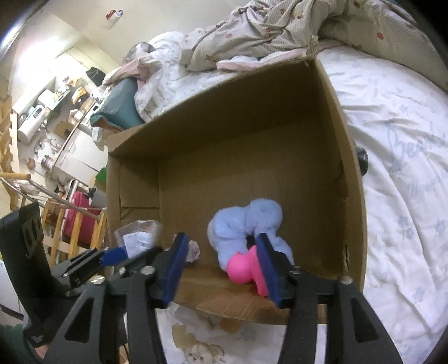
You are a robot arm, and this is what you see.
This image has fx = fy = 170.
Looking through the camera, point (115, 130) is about 47.0 centimeters away.
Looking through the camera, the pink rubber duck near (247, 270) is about 13.9 centimeters away.
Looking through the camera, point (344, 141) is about 8.3 centimeters away.
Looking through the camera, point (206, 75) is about 57.1 centimeters away.
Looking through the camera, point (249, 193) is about 21.1 centimeters away.
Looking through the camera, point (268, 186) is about 19.9 centimeters away.
